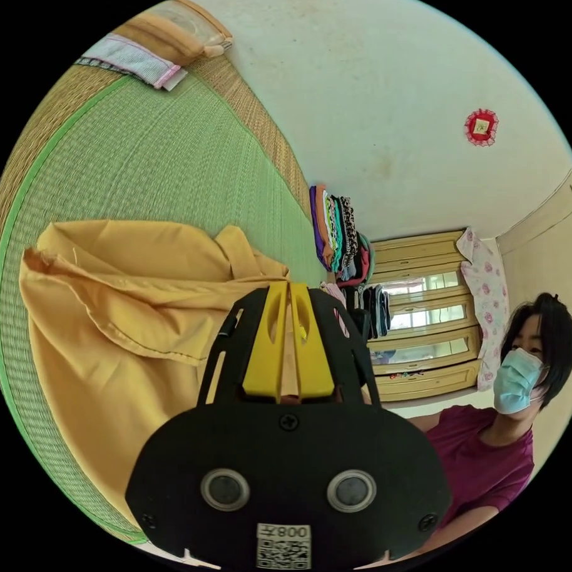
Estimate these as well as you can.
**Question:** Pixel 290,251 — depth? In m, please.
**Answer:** 0.646 m

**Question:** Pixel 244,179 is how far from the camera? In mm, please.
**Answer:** 400 mm

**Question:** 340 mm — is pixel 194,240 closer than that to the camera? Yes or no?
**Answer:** Yes

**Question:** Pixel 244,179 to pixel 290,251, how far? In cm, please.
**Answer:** 31.1 cm

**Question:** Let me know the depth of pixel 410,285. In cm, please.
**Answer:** 187.7 cm

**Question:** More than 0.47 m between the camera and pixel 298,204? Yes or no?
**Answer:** Yes

